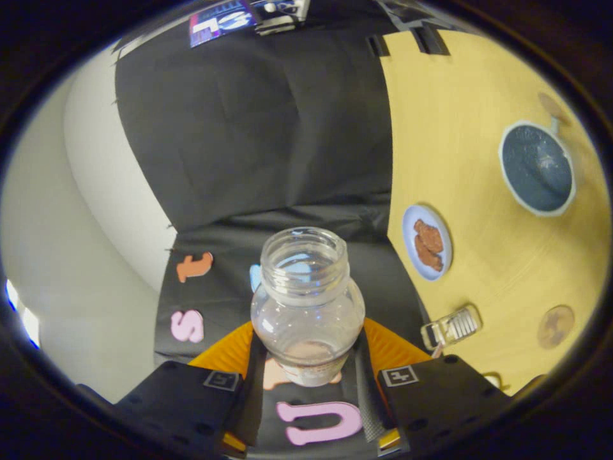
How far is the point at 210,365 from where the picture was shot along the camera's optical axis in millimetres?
73

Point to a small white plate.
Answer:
(426,243)

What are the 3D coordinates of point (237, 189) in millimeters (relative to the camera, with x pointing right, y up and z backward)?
(-403, 275, -1167)

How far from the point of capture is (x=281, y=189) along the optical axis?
116.1cm

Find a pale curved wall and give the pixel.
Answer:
[88,255]

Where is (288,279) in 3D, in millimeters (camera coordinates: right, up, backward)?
(-7, -23, -82)

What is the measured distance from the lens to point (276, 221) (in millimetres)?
1216

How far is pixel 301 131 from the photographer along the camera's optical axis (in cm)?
92.2

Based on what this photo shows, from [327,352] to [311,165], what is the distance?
1060mm

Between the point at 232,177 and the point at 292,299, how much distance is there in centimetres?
117.2

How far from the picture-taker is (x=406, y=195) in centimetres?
52.6

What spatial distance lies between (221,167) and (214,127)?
269 millimetres

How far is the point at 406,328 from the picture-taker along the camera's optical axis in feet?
1.938

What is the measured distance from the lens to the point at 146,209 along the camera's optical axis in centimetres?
130.8

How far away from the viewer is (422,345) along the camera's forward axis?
1.700 feet

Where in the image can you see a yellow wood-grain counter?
[490,160]

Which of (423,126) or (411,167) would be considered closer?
(423,126)

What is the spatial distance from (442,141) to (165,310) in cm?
146.8

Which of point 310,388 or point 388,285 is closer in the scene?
point 310,388

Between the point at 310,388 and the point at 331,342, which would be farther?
the point at 310,388

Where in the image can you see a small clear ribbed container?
[452, 326]
